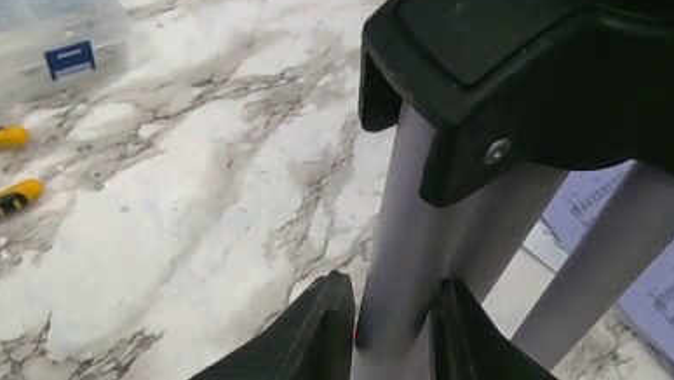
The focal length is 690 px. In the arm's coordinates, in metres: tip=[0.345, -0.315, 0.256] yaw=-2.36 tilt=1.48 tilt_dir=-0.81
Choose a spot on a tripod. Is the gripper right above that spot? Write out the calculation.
Tripod: at (610, 25)
Going straight down, the gripper lands at: (389, 293)
Offset right in the image ≈ 0.009 m
Offset up in the image ≈ -0.009 m (as if seen from straight overhead; perspective puts the point's pixel above the landing spot)
Image right, in the arm's axes = (cos(yaw), sin(yaw)) = (cos(-2.36), sin(-2.36)) = (-0.710, -0.704)
Image up, in the arm's axes = (-sin(yaw), cos(yaw)) = (0.704, -0.710)
Move = offset right × image right + offset up × image up = 0.009 × (-0.710, -0.704) + (-0.009) × (0.704, -0.710) = (-0.013, 0.000) m
New position = tip + move = (0.345, -0.315) + (-0.013, 0.000) = (0.332, -0.315) m
Length of the move = √((-0.013)² + 0.000²) = 0.013 m
Lined up (within 0.02 m)? 0.013 < 0.02, so yes
